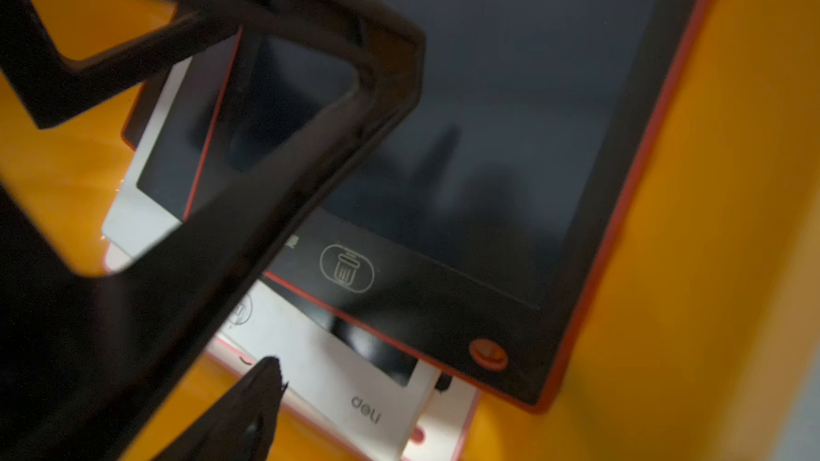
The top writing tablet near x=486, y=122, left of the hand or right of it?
right
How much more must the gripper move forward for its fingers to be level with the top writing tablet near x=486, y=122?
Approx. 3.1 cm.
